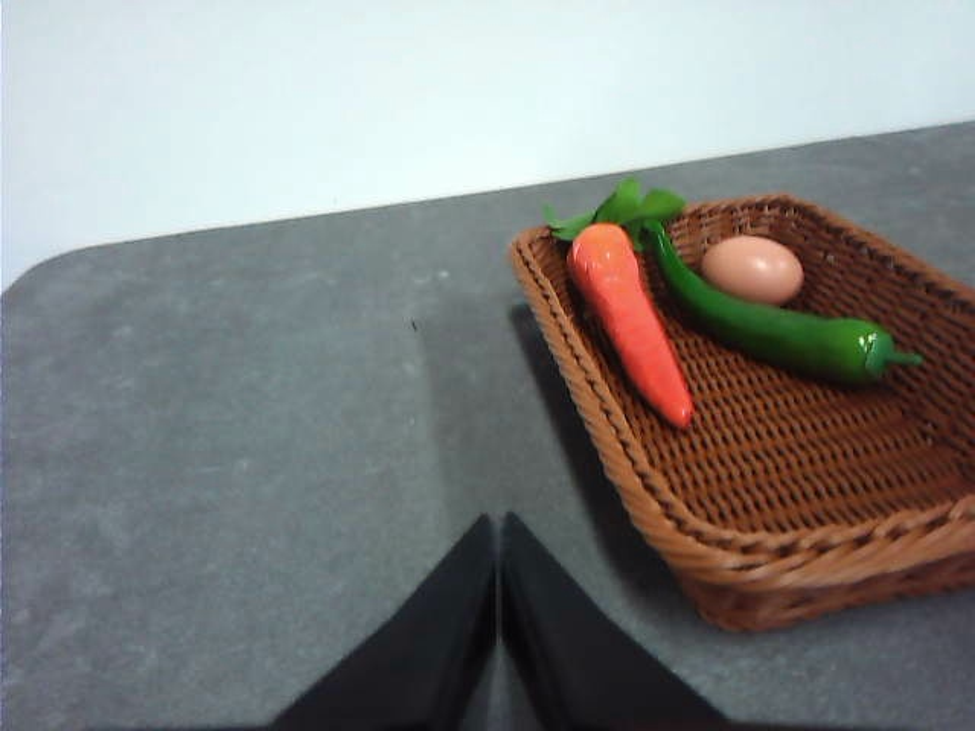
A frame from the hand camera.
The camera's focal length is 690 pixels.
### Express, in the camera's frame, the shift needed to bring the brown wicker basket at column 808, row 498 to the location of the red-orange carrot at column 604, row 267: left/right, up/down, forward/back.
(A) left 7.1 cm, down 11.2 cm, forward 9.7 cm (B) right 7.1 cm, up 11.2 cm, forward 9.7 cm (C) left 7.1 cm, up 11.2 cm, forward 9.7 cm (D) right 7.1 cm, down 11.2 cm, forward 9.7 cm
(C) left 7.1 cm, up 11.2 cm, forward 9.7 cm

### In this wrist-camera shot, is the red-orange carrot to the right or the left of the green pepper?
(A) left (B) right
(A) left

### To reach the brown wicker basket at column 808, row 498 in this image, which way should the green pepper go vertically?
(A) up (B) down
(B) down

